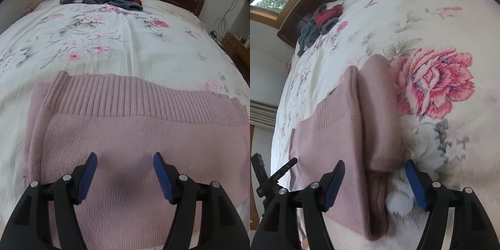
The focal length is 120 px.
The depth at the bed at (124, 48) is 24.8 cm.
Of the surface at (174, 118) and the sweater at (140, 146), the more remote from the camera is the surface at (174, 118).
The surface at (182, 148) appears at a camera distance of 15.1 cm.
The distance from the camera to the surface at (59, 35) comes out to 23.9 cm.
